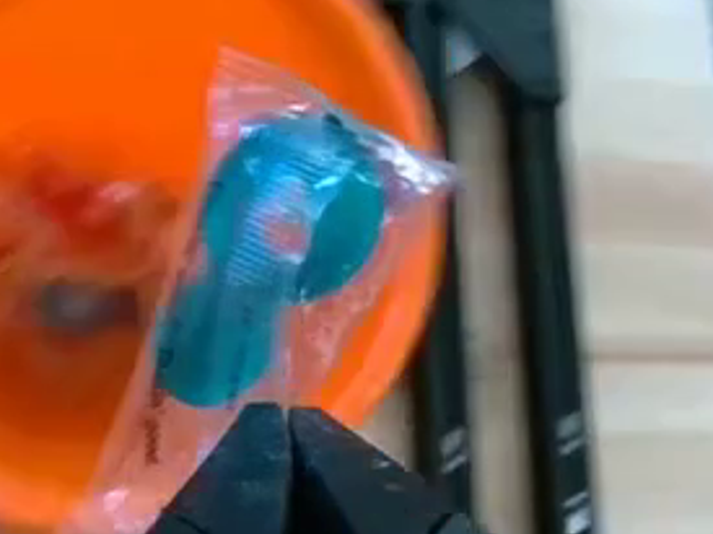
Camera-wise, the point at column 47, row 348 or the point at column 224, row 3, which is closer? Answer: the point at column 224, row 3
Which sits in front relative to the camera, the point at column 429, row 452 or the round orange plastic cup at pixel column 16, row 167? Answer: the round orange plastic cup at pixel column 16, row 167
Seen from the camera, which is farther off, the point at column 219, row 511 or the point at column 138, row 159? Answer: the point at column 138, row 159
